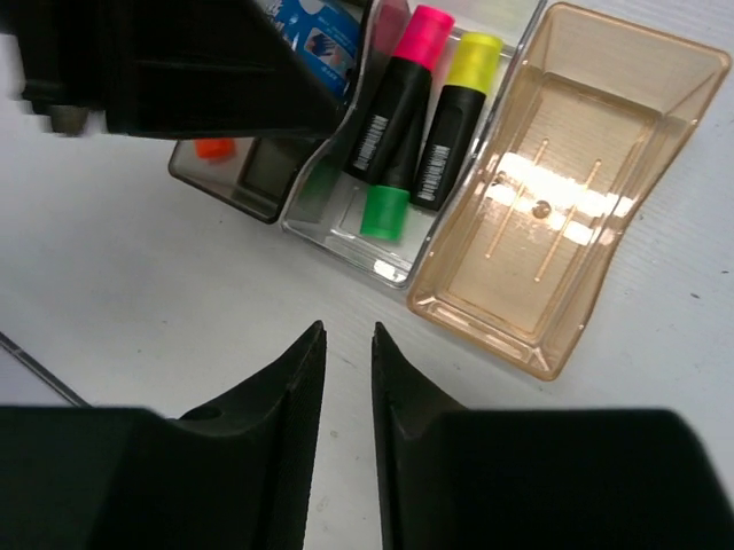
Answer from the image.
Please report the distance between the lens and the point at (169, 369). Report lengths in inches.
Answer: 13.7 inches
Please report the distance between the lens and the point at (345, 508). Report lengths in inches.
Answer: 12.2 inches
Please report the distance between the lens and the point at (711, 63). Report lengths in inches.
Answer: 7.4 inches
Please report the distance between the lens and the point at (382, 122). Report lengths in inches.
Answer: 10.3 inches
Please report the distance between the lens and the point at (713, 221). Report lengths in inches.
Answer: 9.5 inches
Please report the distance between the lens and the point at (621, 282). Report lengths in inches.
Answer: 10.1 inches
